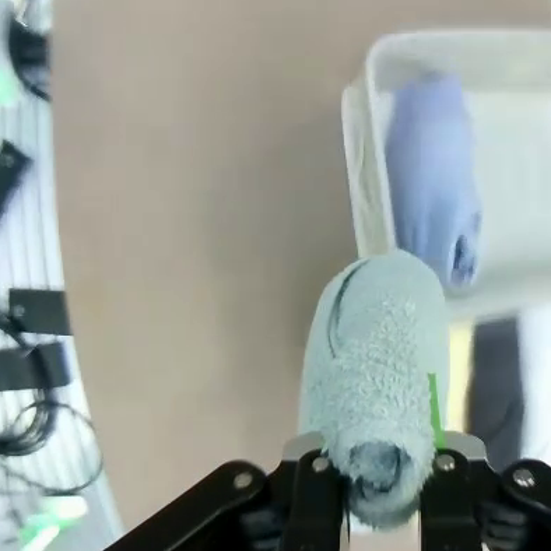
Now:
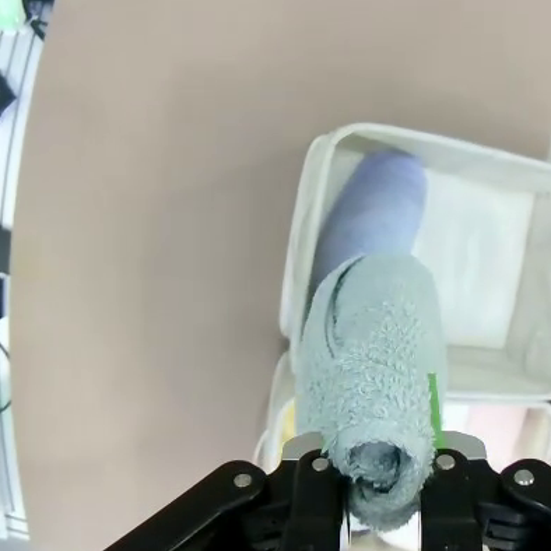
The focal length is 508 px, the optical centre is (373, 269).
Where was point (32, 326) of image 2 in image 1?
[106, 364]
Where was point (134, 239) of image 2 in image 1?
[192, 241]
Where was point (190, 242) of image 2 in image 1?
[250, 227]
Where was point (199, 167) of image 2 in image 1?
[238, 151]
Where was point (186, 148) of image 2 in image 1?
[220, 137]
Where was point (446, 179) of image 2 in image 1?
[483, 95]
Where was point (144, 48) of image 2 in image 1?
[152, 57]
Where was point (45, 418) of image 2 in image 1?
[141, 461]
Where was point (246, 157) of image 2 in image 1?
[282, 128]
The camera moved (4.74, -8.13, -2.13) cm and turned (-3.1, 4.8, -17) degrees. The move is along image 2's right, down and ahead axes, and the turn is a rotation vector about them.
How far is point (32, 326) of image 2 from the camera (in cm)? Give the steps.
In image 1: (106, 364)
Lens distortion: too large to triangulate
Depth ≈ 47.6 cm
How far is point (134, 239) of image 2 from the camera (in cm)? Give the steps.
In image 1: (192, 241)
Lens distortion: too large to triangulate
Depth ≈ 48.9 cm
